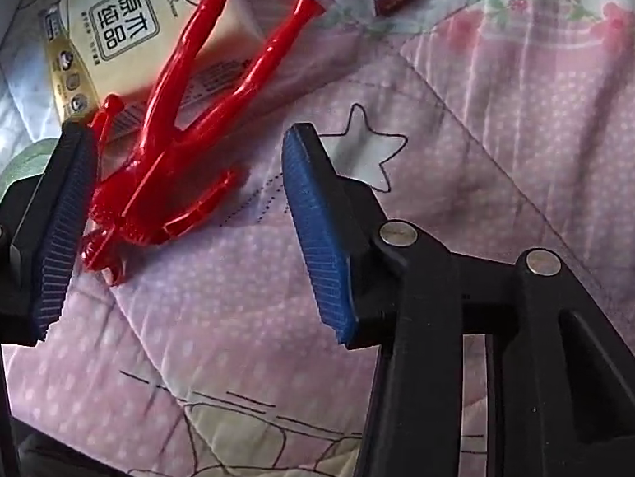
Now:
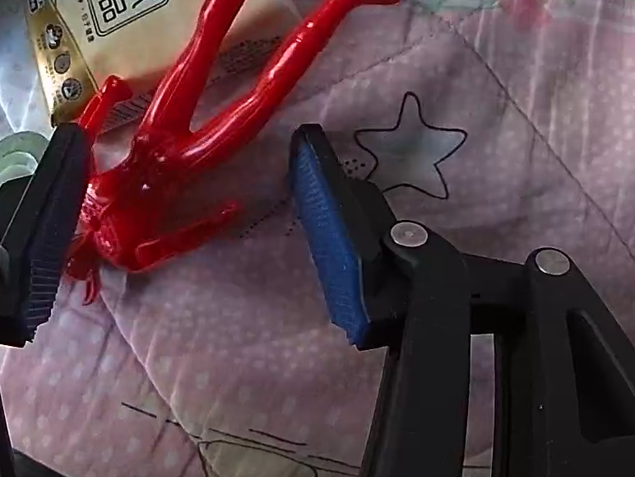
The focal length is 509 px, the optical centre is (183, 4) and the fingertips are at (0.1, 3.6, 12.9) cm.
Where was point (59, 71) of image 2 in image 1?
[70, 88]
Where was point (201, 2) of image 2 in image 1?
[182, 29]
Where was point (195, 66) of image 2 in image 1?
[177, 82]
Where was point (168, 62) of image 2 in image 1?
[158, 80]
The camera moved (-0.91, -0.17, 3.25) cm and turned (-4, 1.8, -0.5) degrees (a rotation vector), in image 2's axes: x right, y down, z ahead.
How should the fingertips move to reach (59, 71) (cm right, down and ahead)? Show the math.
Same point in image 1: (70, 88)
Lens distortion: too large to triangulate
Depth ≈ 13.8 cm
Right of the camera = (x − centre x) × depth ÷ focal length = (59 − 183) × 13.8 ÷ 509 = -3.4 cm
Down from the camera = (y − centre y) × depth ÷ focal length = (71 − 4) × 13.8 ÷ 509 = 1.8 cm
From the fingertips = (right, down, depth) − fingertips = (-3.4, 1.8, 13.8) − (0.1, 3.6, 12.9) = (-3.5, -1.8, 0.9) cm
Would the fingertips close on that exact spot? maybe
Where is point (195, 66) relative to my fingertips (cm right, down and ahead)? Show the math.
Same point in image 1: (177, 82)
Lens distortion: small
Corrected for the turn = (177, 82) rotated by (4, -1.8, 0.5) degrees = (161, 46)
Shift in x = 161 − 195 = -34 px
Pixels from centre = 161 − 183 = -22 px
Depth = (focal length × move right − pixels from centre × move ahead) ÷ shift = (509 × (-0.91) − (-22) × 3.25) ÷ (-34) = (-463.19 − (-71.5)) ÷ (-34) = -391.69 ÷ (-34) = 11.5 cm
Right of the camera = (x − centre x) × depth ÷ focal length = (195 − 183) × 11.5 ÷ 509 = 0.3 cm
Down from the camera = (y − centre y) × depth ÷ focal length = (66 − 4) × 11.5 ÷ 509 = 1.4 cm
From the fingertips = (right, down, depth) − fingertips = (0.3, 1.4, 11.5) − (0.1, 3.6, 12.9) = (0.2, -2.2, -1.4) cm
Would the fingertips close on that exact spot? no
